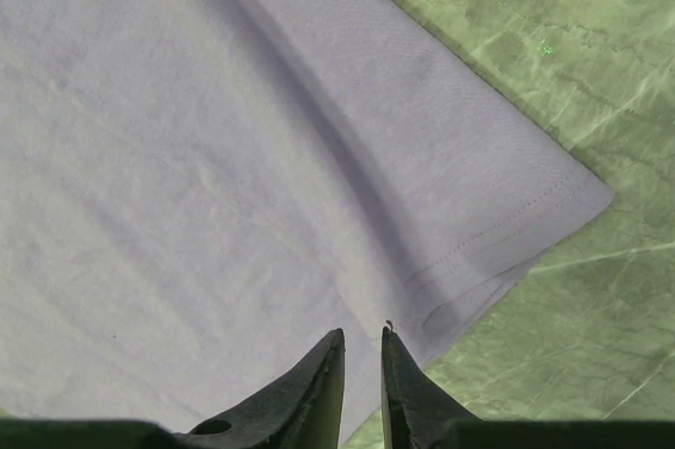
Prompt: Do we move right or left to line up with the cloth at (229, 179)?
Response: My answer: left.

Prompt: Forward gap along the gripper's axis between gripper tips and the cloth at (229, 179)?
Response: Around 82 mm to go.

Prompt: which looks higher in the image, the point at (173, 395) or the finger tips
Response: In the image, the finger tips appear higher than the point at (173, 395).

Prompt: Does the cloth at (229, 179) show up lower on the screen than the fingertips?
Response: No.

